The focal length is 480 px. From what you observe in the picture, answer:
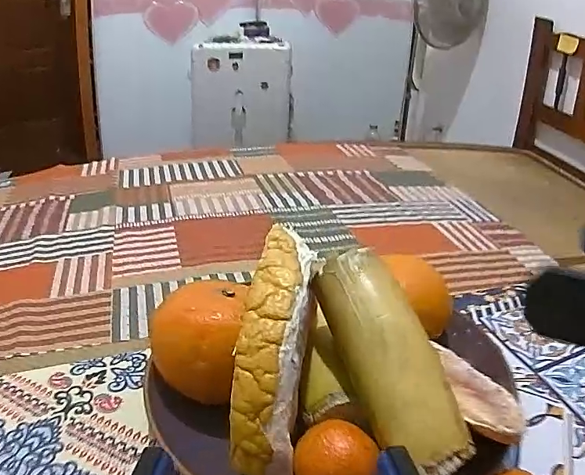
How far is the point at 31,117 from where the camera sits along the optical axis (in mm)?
2295

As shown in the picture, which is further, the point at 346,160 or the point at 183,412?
the point at 346,160

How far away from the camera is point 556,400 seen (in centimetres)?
25.5

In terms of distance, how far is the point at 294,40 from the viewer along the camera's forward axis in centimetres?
203.2

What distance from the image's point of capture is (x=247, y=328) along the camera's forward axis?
18.7 centimetres

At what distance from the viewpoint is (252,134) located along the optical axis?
1777 millimetres

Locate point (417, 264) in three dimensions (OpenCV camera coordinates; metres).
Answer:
(0.072, 0.014, 0.275)

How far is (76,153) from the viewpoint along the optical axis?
2461mm

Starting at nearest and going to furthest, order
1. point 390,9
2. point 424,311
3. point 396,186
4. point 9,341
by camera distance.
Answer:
point 424,311 < point 9,341 < point 396,186 < point 390,9

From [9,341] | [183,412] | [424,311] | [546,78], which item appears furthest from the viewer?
[546,78]

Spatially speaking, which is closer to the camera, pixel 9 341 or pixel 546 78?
pixel 9 341

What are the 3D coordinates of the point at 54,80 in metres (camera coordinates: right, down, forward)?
(-1.233, -0.896, 2.258)

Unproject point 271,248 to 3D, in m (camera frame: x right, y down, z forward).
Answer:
(-0.010, 0.005, 0.220)

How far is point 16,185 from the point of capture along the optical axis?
1.079 metres

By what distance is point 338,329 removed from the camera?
203 mm

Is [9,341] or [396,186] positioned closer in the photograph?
[9,341]

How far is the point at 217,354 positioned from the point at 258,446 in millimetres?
50

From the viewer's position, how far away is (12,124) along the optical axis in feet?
7.466

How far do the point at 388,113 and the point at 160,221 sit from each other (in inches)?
67.23

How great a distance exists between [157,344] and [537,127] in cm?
174.4

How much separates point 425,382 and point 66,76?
2.610 metres

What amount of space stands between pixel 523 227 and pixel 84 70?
1.684 meters

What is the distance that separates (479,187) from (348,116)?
1184 millimetres
